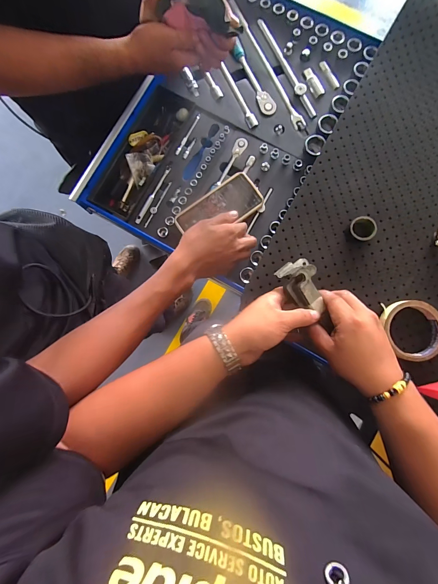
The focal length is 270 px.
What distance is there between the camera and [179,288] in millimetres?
411

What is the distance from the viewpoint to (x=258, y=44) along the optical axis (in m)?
0.575

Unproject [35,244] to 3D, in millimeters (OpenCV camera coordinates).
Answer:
(-274, -71, 409)

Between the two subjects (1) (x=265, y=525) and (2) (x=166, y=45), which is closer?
(1) (x=265, y=525)

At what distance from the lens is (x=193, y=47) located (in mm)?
458

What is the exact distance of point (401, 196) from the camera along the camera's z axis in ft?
1.491

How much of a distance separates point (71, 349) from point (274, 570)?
0.948 ft

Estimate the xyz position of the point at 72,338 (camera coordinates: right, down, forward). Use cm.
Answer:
(-18.4, 5.9, 34.5)

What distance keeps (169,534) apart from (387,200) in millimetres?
517

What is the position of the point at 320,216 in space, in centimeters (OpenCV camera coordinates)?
(16.9, -12.5, 45.5)

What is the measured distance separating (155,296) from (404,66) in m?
0.580

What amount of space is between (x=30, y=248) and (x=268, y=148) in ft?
1.522

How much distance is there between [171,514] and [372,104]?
2.050 feet

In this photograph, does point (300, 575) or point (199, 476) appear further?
point (199, 476)

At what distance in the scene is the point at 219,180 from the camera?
0.555 meters

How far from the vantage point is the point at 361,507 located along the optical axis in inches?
8.80

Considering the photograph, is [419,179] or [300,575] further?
[419,179]

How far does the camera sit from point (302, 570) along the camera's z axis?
0.156m

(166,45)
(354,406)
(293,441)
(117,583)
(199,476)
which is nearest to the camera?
(117,583)

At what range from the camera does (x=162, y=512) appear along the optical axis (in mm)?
169

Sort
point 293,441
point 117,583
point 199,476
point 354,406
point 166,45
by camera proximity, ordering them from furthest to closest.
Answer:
point 166,45 > point 354,406 > point 293,441 > point 199,476 > point 117,583

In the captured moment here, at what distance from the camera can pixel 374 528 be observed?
0.679ft

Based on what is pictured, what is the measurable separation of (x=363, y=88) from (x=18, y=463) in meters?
0.691
